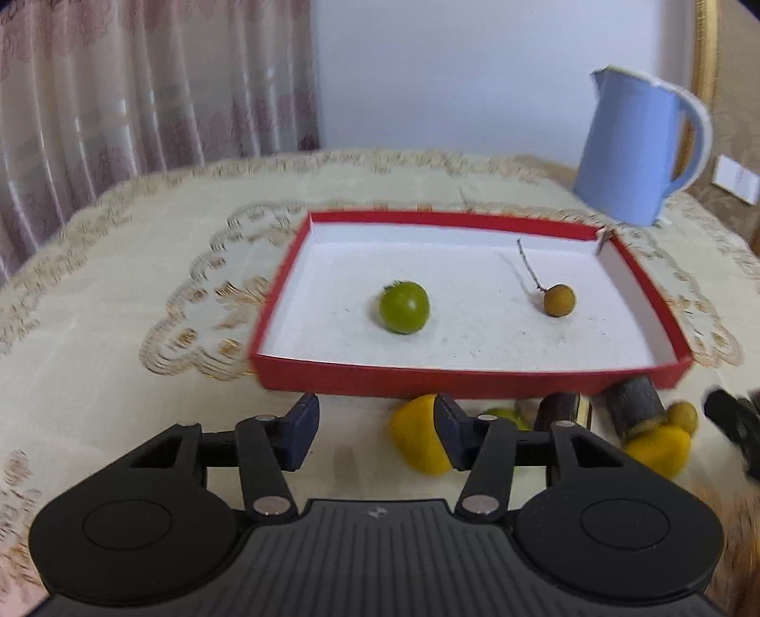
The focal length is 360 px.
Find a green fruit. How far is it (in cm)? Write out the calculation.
Location: (404, 306)
Endpoints: (376, 308), (430, 308)
Size in the image = 430 - 376 = 54 px
Physical size ~ 3.6 cm
Depth = focal length * physical size / size in the image = 360 * 3.6 / 54 = 24.0 cm
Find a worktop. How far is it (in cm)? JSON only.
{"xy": [118, 332], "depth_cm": 25.4}
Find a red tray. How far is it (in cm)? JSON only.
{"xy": [456, 379], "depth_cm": 19.2}
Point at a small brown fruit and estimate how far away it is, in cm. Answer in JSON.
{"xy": [559, 300], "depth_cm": 25.5}
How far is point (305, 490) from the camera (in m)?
0.17
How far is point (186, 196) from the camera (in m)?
0.47
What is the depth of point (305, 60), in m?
1.04
